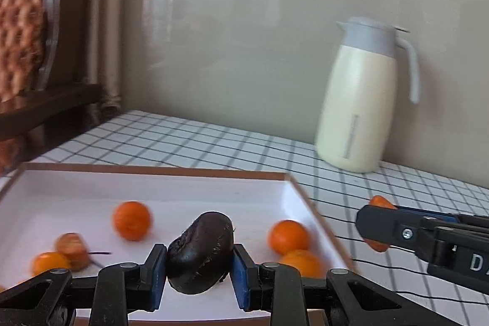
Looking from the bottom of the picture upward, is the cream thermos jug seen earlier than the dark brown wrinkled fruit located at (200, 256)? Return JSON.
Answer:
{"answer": "no"}
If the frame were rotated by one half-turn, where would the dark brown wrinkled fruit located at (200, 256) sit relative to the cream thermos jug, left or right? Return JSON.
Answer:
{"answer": "right"}
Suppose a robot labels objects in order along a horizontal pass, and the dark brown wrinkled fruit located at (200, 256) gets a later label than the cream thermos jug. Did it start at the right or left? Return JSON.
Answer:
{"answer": "right"}
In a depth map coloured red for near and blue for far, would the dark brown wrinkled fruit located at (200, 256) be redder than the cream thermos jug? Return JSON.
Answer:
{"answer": "yes"}
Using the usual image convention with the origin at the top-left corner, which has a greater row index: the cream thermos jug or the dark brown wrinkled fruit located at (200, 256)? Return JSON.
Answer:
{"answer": "the dark brown wrinkled fruit"}
